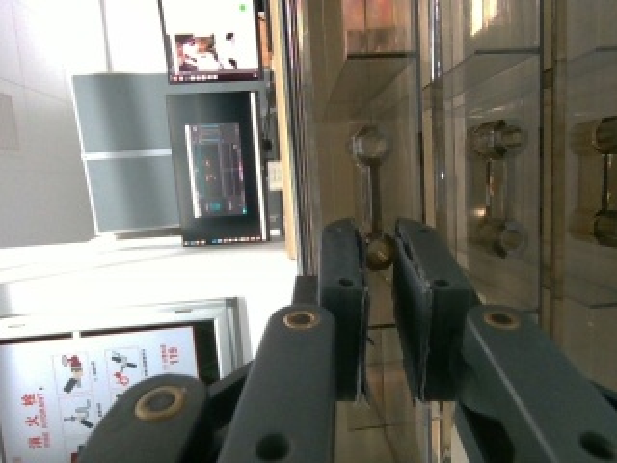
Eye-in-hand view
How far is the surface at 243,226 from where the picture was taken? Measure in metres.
1.72 m
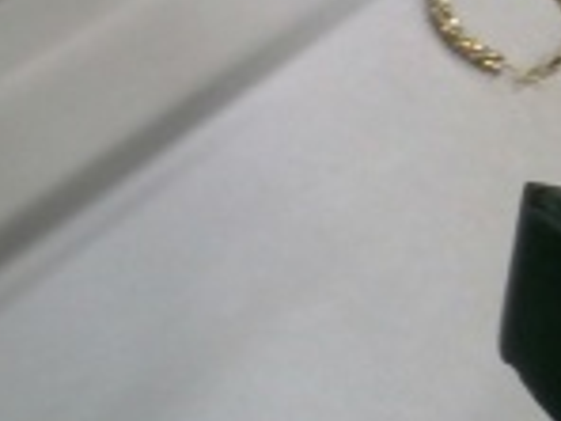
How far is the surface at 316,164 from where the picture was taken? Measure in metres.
0.21 m
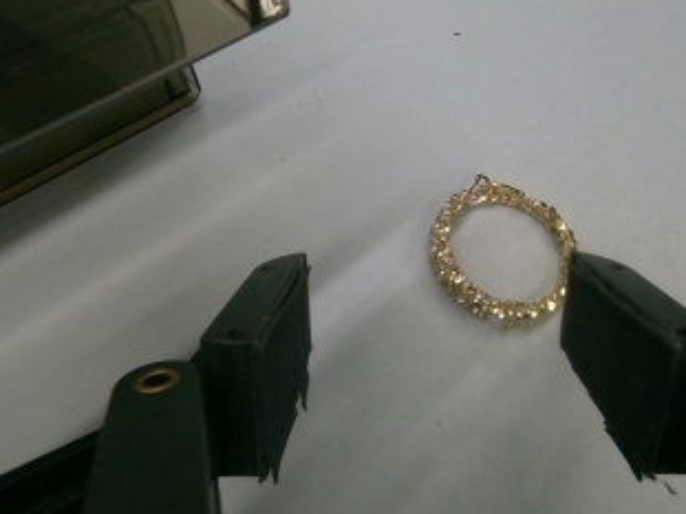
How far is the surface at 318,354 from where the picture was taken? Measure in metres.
0.13 m
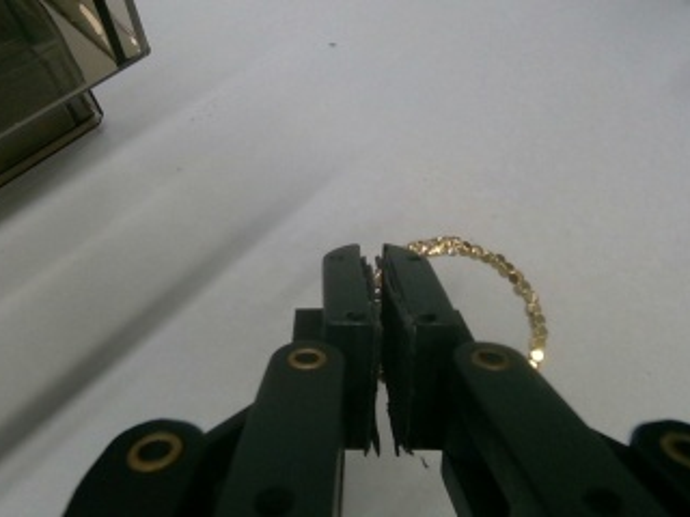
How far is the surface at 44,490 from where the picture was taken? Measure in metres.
0.12 m
